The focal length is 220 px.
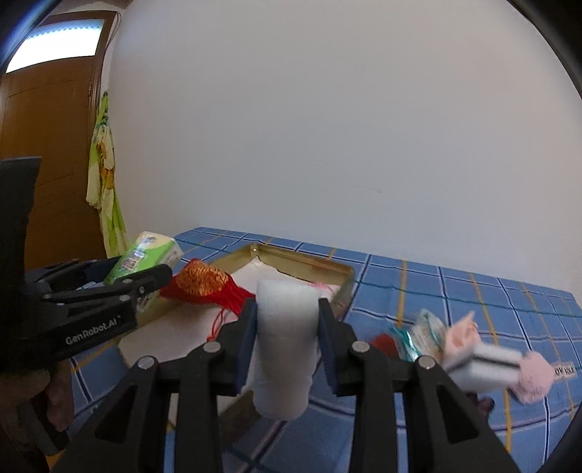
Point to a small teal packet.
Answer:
[425,334]

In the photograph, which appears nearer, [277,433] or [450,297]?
[277,433]

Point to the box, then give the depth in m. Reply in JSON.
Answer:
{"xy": [327, 271], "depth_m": 0.326}

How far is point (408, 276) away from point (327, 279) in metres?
0.169

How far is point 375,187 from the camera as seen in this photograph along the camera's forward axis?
0.410 m

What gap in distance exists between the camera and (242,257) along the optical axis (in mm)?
385

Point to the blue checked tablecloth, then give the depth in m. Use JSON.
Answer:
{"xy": [454, 291], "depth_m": 0.306}

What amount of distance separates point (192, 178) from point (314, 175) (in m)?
0.381

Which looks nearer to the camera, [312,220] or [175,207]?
[312,220]

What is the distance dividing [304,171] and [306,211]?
9.2cm

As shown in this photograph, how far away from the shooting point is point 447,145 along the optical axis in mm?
303

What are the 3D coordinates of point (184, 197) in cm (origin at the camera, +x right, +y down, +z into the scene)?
(-32.7, -15.5, 65.8)

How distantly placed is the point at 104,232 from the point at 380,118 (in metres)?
1.264

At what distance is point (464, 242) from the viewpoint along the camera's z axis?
35.1 cm

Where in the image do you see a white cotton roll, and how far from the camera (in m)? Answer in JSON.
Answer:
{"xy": [286, 345], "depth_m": 0.102}

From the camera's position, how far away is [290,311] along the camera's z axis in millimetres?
108

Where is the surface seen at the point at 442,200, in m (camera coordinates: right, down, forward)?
(0.304, -0.087, 0.350)

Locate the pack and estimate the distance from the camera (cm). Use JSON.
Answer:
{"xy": [145, 254], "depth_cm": 17.6}

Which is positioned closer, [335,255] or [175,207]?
[335,255]

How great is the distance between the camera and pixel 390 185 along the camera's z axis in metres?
0.393

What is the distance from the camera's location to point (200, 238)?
59.3 cm

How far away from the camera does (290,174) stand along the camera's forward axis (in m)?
0.483
